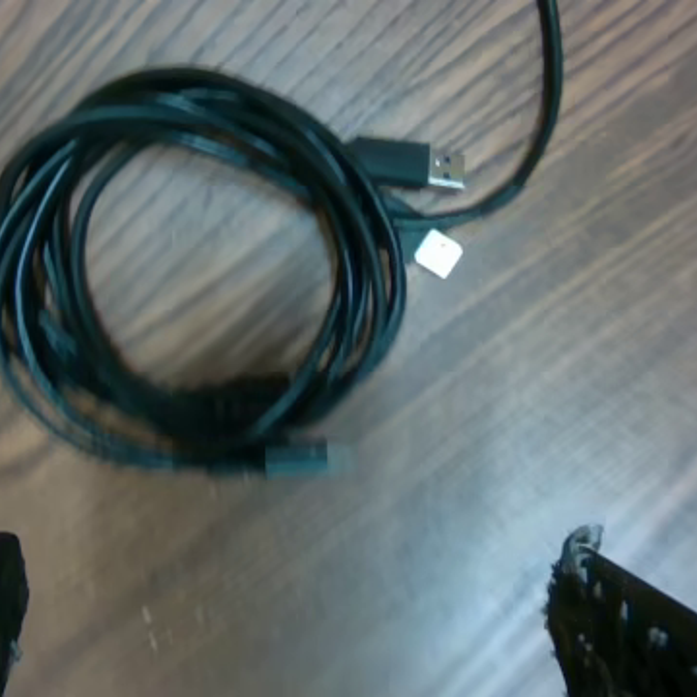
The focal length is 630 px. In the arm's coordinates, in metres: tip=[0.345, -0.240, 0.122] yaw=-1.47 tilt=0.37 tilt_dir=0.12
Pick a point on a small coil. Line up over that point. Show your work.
Small coil: pixel (18, 291)
Going straight down, the gripper lands at: (297, 421)
Error right in the picture ≈ -0.091 m
Error up in the picture ≈ 0.042 m
Picture right, in the arm's axes = (cos(yaw), sin(yaw)) = (cos(-1.47), sin(-1.47)) = (0.101, -0.995)
Picture up, in the arm's axes = (-sin(yaw), cos(yaw)) = (0.995, 0.101)
Move = error right × picture right + error up × picture up = -0.091 × (0.101, -0.995) + 0.042 × (0.995, 0.101) = (0.033, 0.095) m
New position = tip + move = (0.345, -0.240) + (0.033, 0.095) = (0.378, -0.145) m
Length of the move = √(0.033² + 0.095²) = 0.101 m
Lined up to begin with (within 0.02 m)? 0.101 ≥ 0.02, so no
